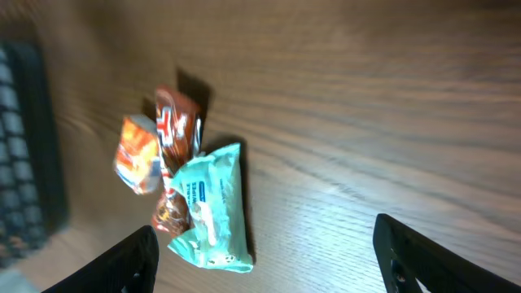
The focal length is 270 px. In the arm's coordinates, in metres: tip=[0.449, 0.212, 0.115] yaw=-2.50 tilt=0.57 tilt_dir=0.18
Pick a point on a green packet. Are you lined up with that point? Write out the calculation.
Green packet: pixel (210, 245)
Where the gripper would land: (339, 167)
Offset right in the image: about -0.099 m
Offset up in the image: about -0.077 m
Image right, in the arm's axes = (cos(yaw), sin(yaw)) = (cos(-2.50), sin(-2.50)) = (-0.801, -0.598)
Image up, in the arm's axes = (-sin(yaw), cos(yaw)) = (0.598, -0.801)
Move = offset right * image right + offset up * image up = -0.099 * (-0.801, -0.598) + (-0.077) * (0.598, -0.801) = (0.033, 0.121) m
Goal = tip + move = (0.449, 0.212) + (0.033, 0.121) = (0.482, 0.333) m
Distance to move = sqrt(0.033^2 + 0.121^2) = 0.125 m
Lined up (within 0.02 m)? 0.125 >= 0.02, so no
